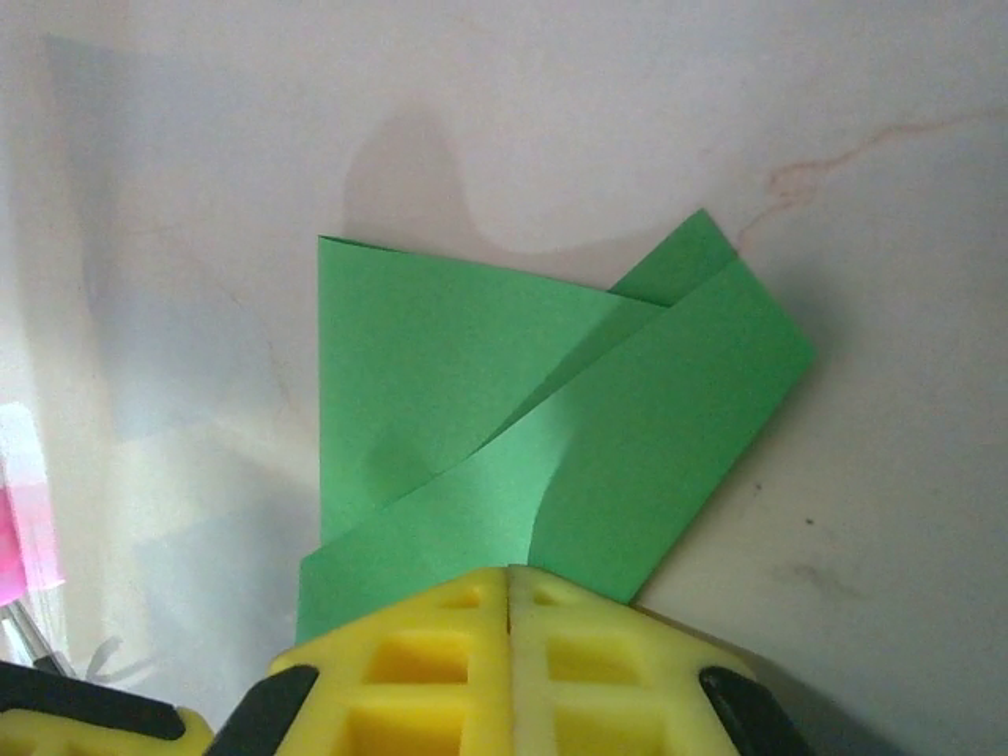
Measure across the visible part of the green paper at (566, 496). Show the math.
True size: about 2.8 cm
Edge pixels: (500, 424), (642, 580)
Size in the image = sqrt((642 - 500)^2 + (580 - 424)^2) = 211 px
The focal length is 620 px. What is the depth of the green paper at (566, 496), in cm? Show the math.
Depth = focal length * true size / size in the image = 620 * 2.8 / 211 = 8.2 cm
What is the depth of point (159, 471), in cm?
20.3
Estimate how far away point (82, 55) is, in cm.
18.0
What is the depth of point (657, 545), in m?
0.07
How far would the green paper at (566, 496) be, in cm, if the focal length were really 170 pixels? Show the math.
Depth = focal length * true size / size in the image = 170 * 2.8 / 211 = 2.3 cm
